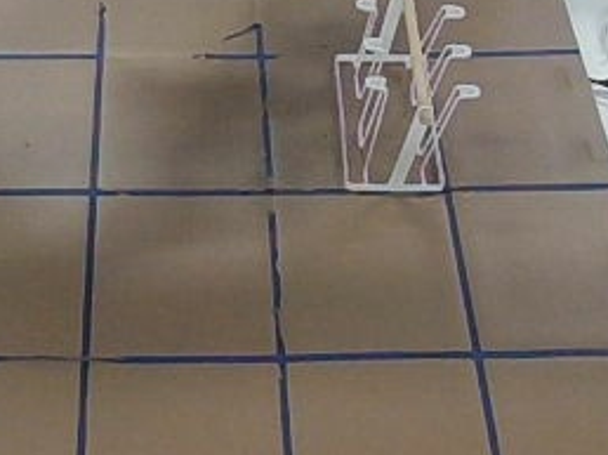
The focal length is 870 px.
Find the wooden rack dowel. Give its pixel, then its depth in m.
(420, 93), 1.031 m
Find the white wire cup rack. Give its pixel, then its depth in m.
(394, 114), 1.232 m
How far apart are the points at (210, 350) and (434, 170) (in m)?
0.403
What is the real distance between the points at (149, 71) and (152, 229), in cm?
26.8
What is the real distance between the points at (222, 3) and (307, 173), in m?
0.335
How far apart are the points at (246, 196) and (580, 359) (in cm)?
46.1
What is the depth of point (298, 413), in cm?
102.5
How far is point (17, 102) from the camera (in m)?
1.255
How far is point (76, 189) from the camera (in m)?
1.181
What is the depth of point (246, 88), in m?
1.266
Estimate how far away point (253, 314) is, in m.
1.090
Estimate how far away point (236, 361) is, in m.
1.060
